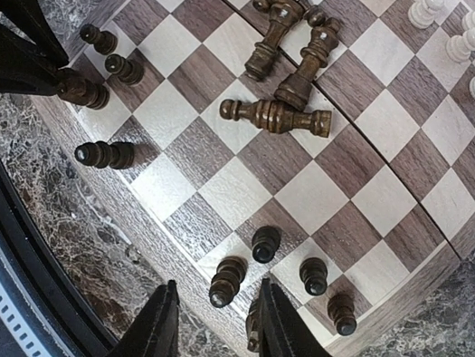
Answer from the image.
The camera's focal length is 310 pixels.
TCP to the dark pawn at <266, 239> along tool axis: 4.8 cm
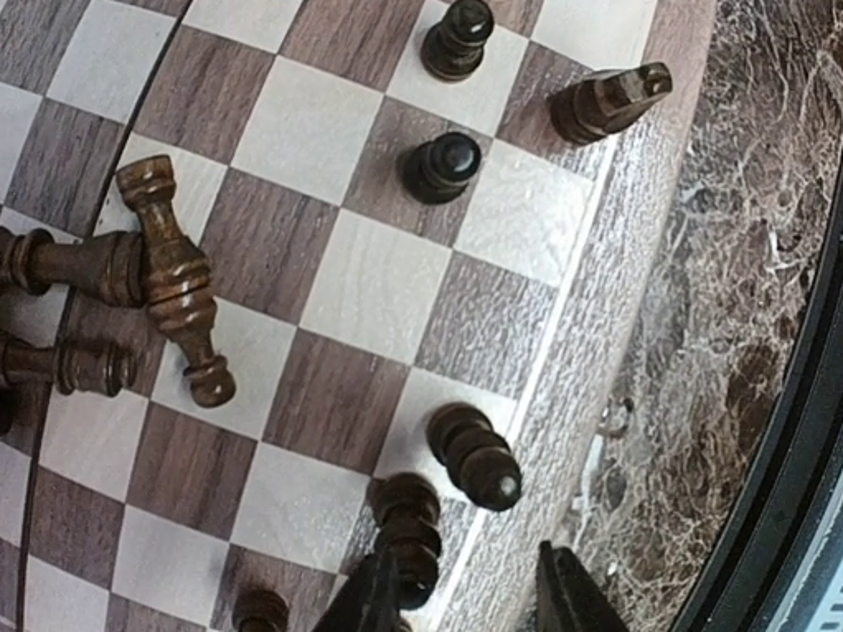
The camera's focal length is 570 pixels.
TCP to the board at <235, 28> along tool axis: 7.9 cm
